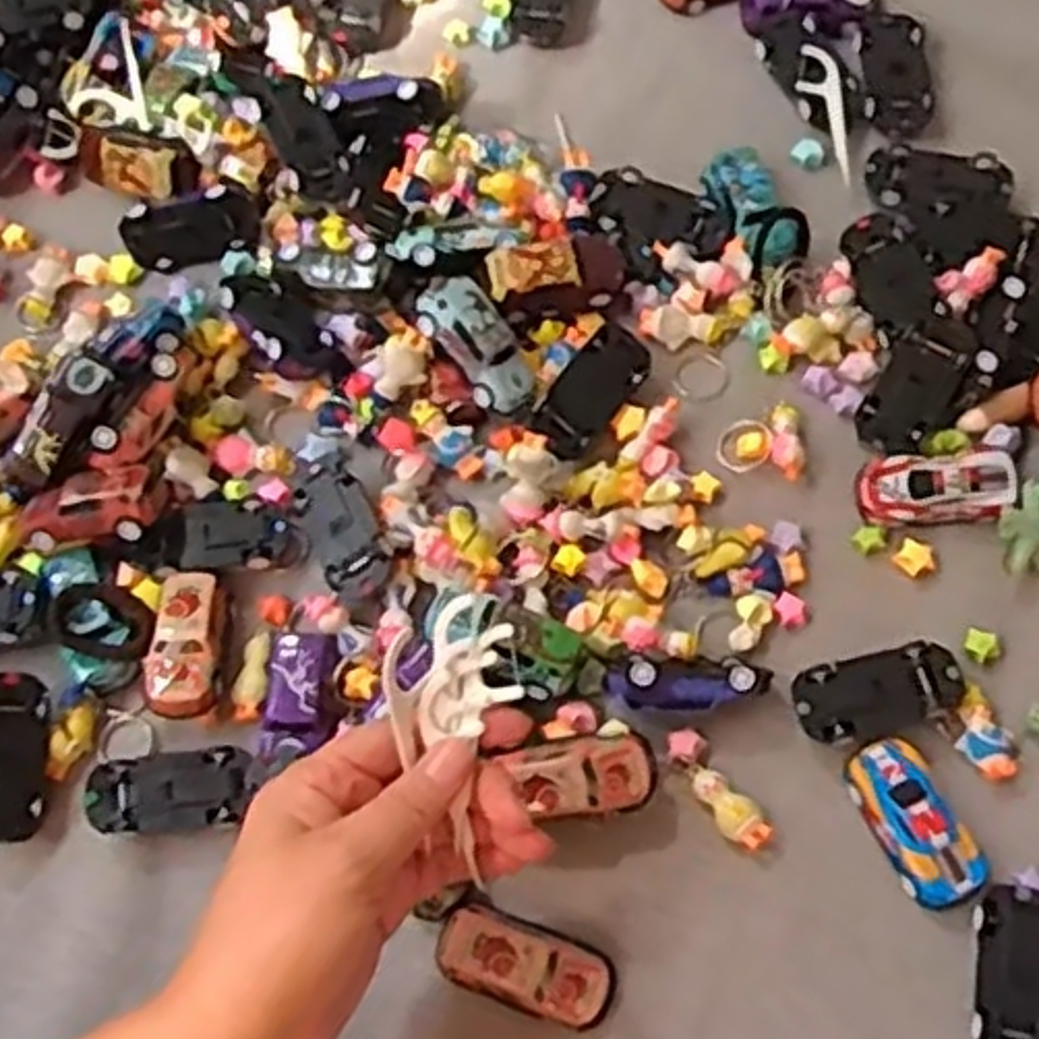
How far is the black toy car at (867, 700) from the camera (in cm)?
47.8
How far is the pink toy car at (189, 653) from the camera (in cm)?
48.7
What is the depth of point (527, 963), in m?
0.435
